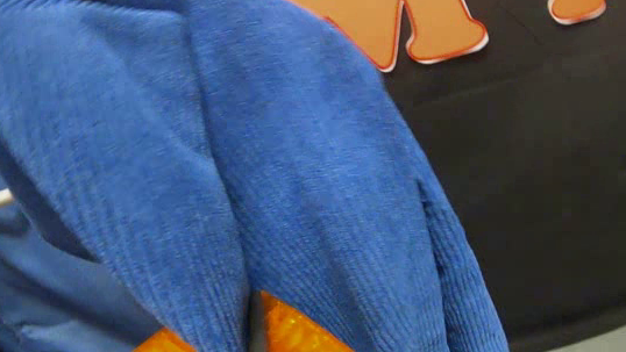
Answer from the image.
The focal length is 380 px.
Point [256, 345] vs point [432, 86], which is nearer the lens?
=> point [256, 345]
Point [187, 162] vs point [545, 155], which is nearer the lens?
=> point [187, 162]
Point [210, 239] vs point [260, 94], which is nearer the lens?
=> point [210, 239]
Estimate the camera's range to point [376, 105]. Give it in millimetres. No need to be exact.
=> 147
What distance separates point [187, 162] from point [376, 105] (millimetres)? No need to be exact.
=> 80
